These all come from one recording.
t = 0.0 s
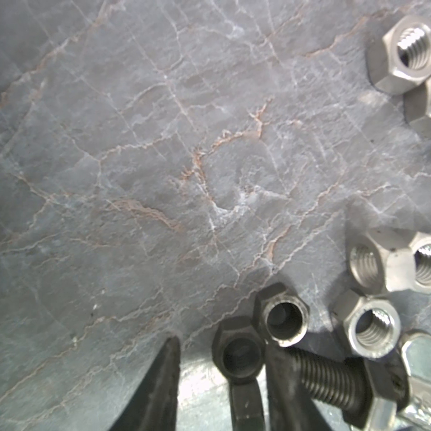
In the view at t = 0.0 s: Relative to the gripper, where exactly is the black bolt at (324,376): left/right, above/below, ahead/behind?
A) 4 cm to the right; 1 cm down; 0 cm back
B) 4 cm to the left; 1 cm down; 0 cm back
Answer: A
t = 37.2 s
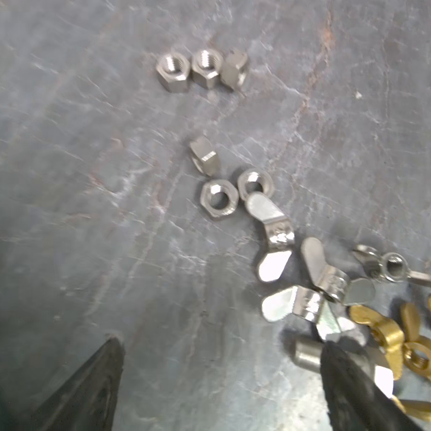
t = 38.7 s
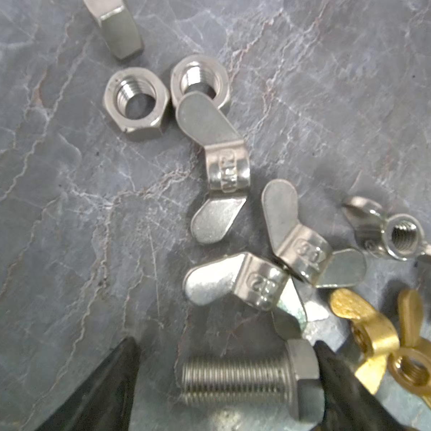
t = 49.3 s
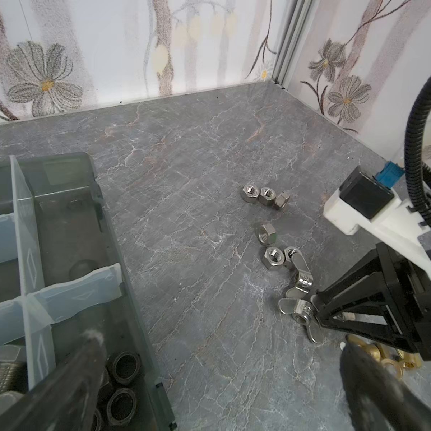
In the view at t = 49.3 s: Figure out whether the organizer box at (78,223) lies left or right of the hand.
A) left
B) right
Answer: A
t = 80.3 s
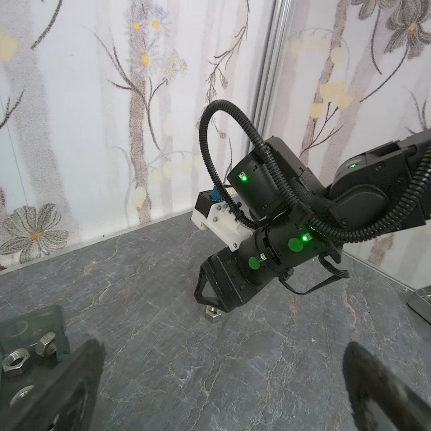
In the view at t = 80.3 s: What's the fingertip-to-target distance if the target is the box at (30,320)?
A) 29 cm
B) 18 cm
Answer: A
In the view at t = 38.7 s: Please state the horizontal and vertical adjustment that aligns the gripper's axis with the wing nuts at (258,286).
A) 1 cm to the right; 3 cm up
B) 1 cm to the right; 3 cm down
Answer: A
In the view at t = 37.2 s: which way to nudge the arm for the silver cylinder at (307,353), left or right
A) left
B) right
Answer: B
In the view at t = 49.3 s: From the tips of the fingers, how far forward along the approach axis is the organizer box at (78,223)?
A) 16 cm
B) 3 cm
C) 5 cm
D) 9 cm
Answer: A
